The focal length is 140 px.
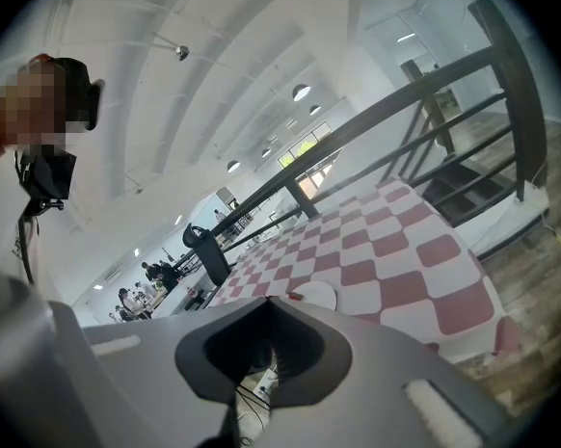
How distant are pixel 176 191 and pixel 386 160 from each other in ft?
18.360

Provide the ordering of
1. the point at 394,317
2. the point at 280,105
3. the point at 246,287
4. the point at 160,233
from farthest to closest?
the point at 280,105 > the point at 160,233 > the point at 246,287 > the point at 394,317

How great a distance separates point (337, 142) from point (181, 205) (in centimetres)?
523.7

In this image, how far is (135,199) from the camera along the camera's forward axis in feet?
11.052

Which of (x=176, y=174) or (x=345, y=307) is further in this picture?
(x=176, y=174)

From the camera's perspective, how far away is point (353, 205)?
24.45 inches

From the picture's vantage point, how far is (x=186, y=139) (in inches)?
142.64

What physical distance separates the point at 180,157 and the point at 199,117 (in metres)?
1.564

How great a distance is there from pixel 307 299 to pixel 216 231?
983 millimetres

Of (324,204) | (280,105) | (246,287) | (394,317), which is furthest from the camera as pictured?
(280,105)

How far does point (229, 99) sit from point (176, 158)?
100.11 inches

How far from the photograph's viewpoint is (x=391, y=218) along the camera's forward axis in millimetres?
399

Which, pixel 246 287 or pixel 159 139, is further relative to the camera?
pixel 159 139

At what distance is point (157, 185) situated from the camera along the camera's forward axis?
3.905 meters

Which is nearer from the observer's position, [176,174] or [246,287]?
[246,287]

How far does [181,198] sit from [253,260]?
16.136ft

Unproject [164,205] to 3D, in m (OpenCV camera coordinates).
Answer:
(-3.870, -0.649, 4.026)

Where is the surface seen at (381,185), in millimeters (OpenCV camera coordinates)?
(452, -174, 580)

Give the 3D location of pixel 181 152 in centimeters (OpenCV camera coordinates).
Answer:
(-321.4, -239.9, 394.1)

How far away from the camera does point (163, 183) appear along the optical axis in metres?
4.040

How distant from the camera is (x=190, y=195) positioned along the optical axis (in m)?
4.602

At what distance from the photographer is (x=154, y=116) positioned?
7.332 ft

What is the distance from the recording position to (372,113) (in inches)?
20.09
